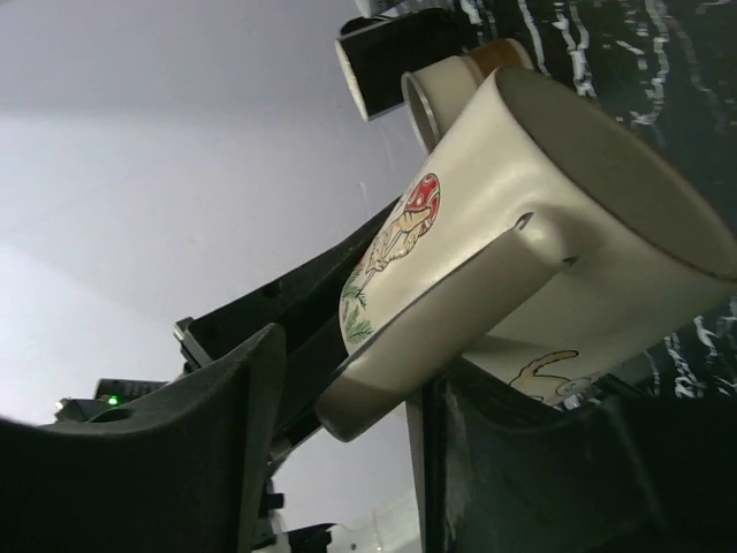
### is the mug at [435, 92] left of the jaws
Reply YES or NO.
NO

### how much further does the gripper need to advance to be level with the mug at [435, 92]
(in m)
about 0.222m

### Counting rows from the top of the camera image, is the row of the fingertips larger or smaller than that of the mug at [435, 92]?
larger

